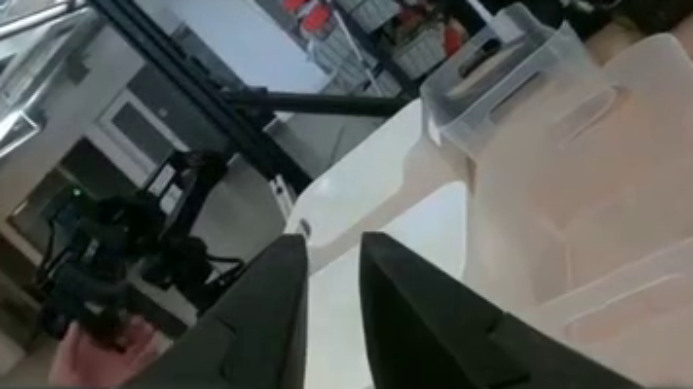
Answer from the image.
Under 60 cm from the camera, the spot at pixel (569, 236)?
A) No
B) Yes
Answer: B
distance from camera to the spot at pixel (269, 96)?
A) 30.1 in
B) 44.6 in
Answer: A
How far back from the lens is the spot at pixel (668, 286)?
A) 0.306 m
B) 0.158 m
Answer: A
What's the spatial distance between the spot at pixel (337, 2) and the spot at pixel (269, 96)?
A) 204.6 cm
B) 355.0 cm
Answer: A
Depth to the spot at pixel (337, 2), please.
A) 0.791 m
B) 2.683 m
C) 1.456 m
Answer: B
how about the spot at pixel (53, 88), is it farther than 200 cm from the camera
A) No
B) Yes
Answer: B
